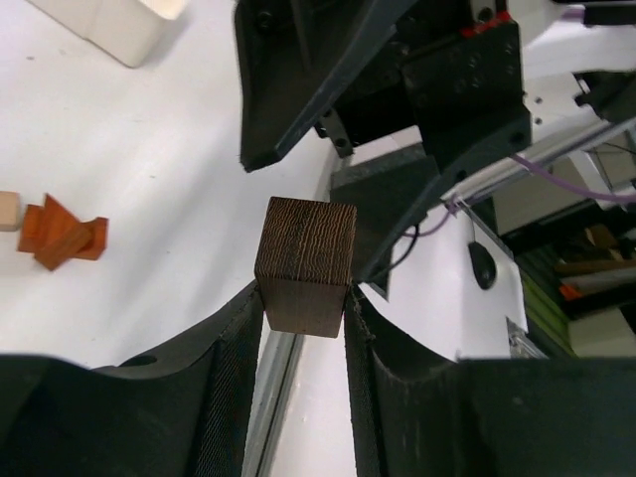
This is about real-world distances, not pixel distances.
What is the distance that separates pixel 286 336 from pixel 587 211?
3476 mm

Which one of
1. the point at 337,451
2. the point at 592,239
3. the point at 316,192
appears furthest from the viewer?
the point at 592,239

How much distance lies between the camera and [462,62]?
0.563 feet

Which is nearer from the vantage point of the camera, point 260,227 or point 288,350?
point 288,350

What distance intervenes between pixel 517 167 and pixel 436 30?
0.709 meters

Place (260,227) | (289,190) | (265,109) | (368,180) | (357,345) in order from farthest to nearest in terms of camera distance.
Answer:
1. (289,190)
2. (260,227)
3. (368,180)
4. (265,109)
5. (357,345)

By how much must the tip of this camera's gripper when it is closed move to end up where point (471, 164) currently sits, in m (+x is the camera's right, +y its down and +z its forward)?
(0.080, -0.054, 0.038)

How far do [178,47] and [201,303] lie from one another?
0.362 meters

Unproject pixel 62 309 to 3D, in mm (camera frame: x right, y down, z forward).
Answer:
(-208, 55, 315)

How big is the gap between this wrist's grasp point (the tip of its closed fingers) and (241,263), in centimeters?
31.5

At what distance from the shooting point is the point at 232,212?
476 millimetres

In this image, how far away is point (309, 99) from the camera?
11.4 cm

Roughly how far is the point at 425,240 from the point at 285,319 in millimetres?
648

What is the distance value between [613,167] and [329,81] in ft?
3.080

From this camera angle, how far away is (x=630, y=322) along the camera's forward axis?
3492 millimetres

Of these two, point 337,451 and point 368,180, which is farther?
point 337,451

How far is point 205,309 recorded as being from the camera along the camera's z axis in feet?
1.312

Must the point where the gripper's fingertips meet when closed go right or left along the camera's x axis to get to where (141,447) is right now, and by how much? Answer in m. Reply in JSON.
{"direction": "left", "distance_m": 0.019}

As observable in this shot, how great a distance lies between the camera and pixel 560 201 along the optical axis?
3239 millimetres

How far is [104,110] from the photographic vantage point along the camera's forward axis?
41.5cm

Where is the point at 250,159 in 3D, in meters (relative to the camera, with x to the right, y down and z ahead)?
(-0.019, -0.024, 0.112)

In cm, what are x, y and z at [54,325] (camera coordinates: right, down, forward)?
(-21.0, 6.6, 30.7)

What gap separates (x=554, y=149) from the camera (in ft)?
2.363

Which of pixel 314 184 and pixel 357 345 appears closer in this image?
pixel 357 345

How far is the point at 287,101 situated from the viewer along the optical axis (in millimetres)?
118

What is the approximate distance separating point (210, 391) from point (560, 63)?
0.365 metres

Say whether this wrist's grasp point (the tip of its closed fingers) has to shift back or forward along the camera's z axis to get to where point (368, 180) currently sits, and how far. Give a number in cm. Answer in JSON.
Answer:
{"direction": "forward", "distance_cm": 4.1}
